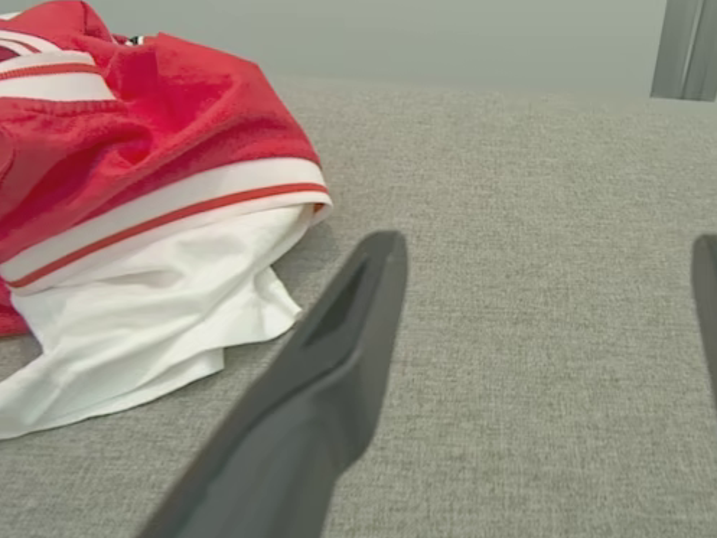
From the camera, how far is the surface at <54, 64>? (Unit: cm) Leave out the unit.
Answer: 24.2
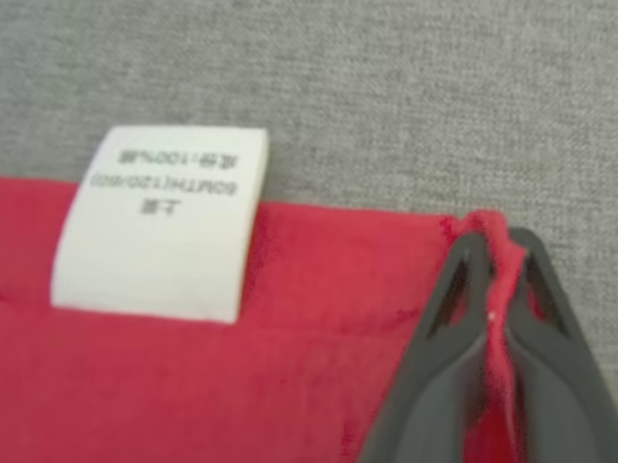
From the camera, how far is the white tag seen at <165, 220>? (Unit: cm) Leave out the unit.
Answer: 10.0
